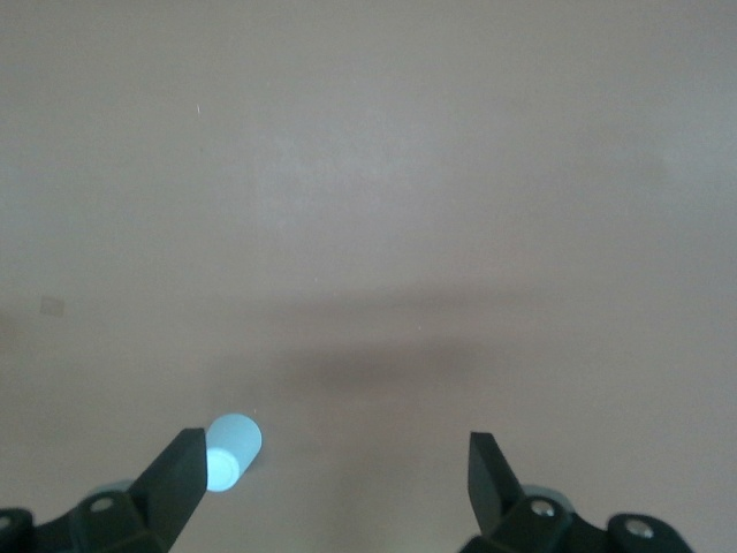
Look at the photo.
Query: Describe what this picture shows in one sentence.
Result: A small light blue cylinder-like object sits beside the left jaw of an open black gripper, over a plain greyish-beige surface with a few faint marks and soft shadows.
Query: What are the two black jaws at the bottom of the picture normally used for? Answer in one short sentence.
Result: They are used to grip and hold objects.
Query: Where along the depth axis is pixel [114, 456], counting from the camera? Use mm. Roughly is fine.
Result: 620
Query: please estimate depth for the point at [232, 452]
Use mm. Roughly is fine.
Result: 538
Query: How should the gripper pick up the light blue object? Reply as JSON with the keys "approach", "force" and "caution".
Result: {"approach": "Move left so the object sits between the two jaws, then close them on its sides", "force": "gentle", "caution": "It has rounded sides, so it could roll or slip if it is nudged"}
